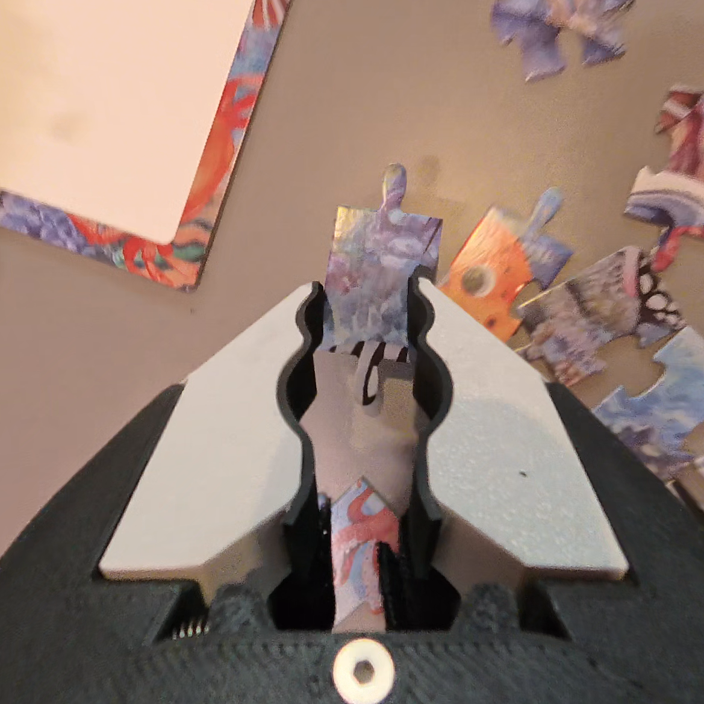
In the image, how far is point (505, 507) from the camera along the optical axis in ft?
0.23

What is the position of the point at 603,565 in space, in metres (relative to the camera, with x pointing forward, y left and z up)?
(0.063, -0.033, -0.028)

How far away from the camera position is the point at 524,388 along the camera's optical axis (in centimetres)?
9.2

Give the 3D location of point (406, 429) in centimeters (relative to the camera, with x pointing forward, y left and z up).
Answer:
(18.2, -2.1, -2.8)

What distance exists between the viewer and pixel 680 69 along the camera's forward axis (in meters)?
0.16

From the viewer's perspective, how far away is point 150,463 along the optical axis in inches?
3.11

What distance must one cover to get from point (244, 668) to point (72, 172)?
8.46 inches

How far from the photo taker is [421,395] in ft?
0.36

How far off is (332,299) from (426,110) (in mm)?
85

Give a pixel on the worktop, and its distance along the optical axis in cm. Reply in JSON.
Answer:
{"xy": [353, 21], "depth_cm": 18.2}

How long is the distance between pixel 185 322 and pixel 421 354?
12.5 centimetres

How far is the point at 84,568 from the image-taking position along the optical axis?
65 mm

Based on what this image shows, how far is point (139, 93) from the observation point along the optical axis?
7.80 inches

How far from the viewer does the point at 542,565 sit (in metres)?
0.06

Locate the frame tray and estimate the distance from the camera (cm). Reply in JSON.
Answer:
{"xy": [227, 109], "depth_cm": 19.1}
